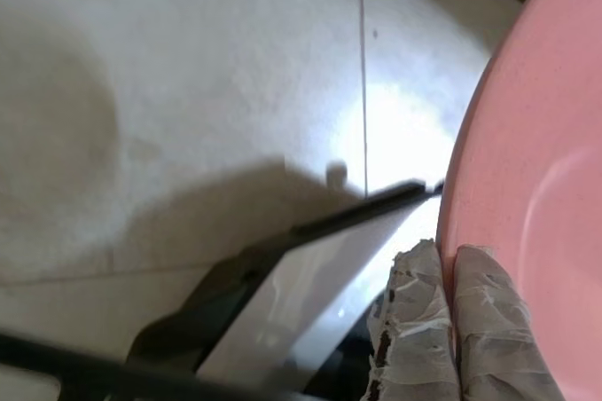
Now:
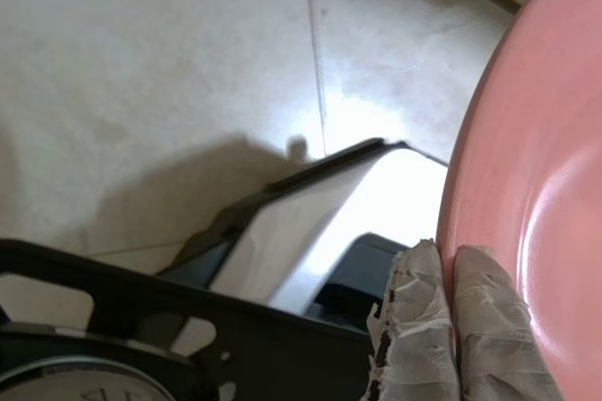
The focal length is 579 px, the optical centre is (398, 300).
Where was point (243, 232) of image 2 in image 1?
[264, 278]
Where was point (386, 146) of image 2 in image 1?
[425, 194]
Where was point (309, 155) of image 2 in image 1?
[349, 182]
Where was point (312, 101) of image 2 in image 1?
[356, 127]
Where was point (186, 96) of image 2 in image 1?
[224, 116]
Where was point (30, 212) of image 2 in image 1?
[57, 228]
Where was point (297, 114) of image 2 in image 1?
[338, 140]
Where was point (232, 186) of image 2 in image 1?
[265, 211]
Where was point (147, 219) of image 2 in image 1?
[175, 241]
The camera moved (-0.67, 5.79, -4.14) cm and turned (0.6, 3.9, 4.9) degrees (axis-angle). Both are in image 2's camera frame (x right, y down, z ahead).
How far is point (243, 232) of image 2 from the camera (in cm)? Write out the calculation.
Match in image 1: (264, 278)
Lens distortion: small
Corrected for the turn = (264, 278) rotated by (-0.6, -3.9, -4.9) degrees = (221, 297)
Shift in y = 297 - 232 = 65 px
Pixels from centre = 297 - 300 = -3 px
Depth = (focal length * move down - pixels from centre * move ahead) / shift = (579 * 5.79 - (-3) * (-4.14)) / 65 = (3352.41 - 12.42) / 65 = 3339.99 / 65 = 51.4 cm
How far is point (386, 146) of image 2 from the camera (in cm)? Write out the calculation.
Match in image 1: (425, 194)
Lens distortion: small
Corrected for the turn = (425, 194) rotated by (-0.6, -3.9, -4.9) degrees = (377, 200)
Shift in y = 200 - 146 = 54 px
Pixels from centre = 200 - 300 = -100 px
Depth = (focal length * move down - pixels from centre * move ahead) / shift = (579 * 5.79 - (-100) * (-4.14)) / 54 = (3352.41 - 414) / 54 = 2938.41 / 54 = 54.4 cm
